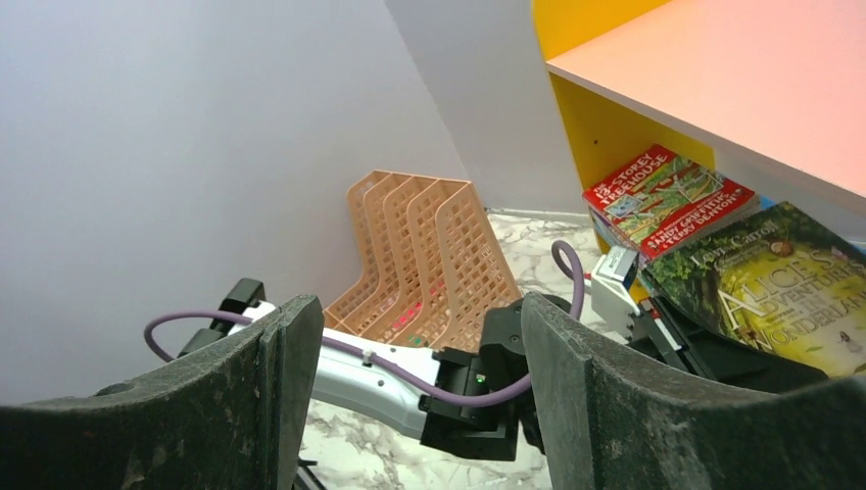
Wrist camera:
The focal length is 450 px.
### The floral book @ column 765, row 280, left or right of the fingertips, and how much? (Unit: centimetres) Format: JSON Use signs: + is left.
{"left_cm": -31.5}

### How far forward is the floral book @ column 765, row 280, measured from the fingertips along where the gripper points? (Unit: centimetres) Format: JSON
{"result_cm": 15.9}

